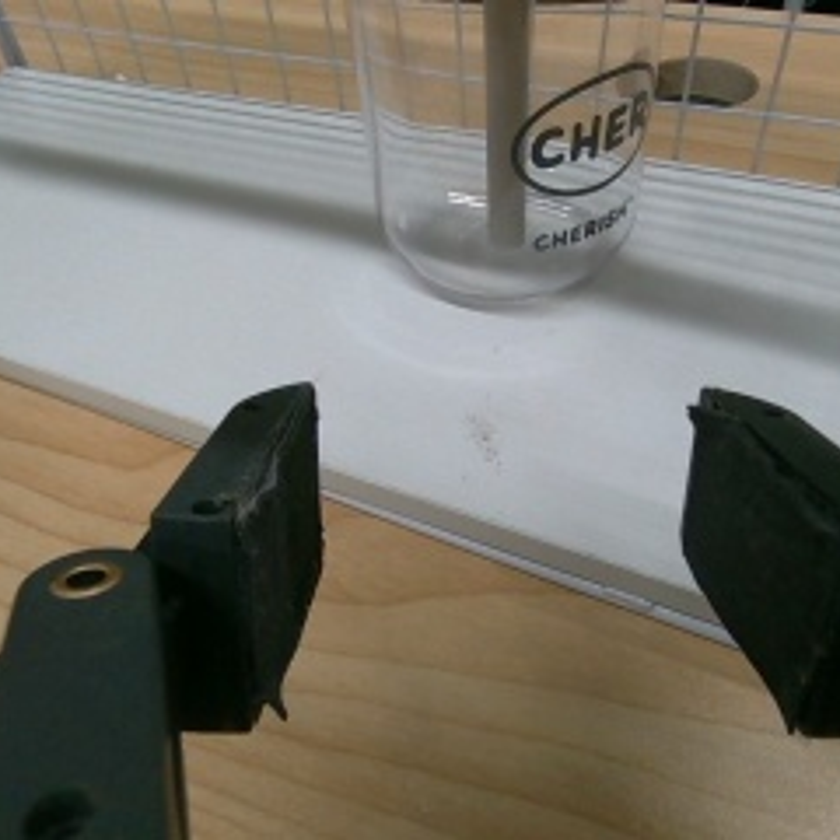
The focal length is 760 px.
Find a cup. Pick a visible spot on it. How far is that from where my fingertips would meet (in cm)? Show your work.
Where the fingertips would meet: at (503, 464), depth ≈ 11.2 cm
Cup: at (509, 82), depth ≈ 15.6 cm
Forward = object depth − fingertip depth = 15.6 − 11.2 = 4.4 cm
Right of the fingertips ≈ 0.5 cm
Down from the fingertips ≈ -7.6 cm
Straight-line distance = √(forward² + right² + down²) = √(4.4² + 0.5² + (-7.6)²) = 8.8 cm
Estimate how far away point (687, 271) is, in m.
0.21
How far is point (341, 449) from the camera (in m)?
0.18
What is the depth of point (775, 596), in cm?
8.2
